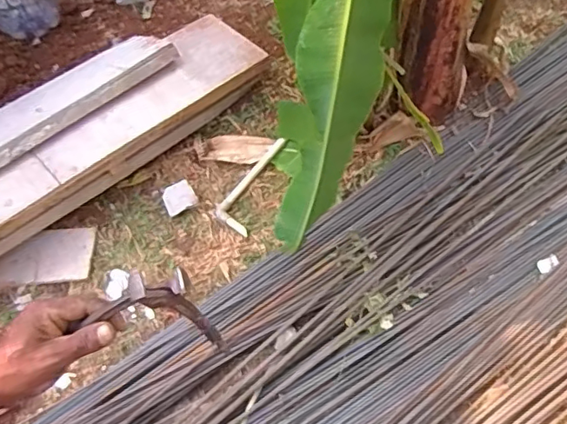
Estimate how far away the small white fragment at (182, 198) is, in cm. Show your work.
Edges: (164, 205), (193, 189)
Actual size ≈ 10.2 cm
Size in pixels = √((193 − 164)² + (205 − 189)²) = 33 px
Focal length ≈ 560 px
Distance from the camera = focal length × actual size ÷ size in pixels = 560 × 10.2 ÷ 33 = 173.1 cm
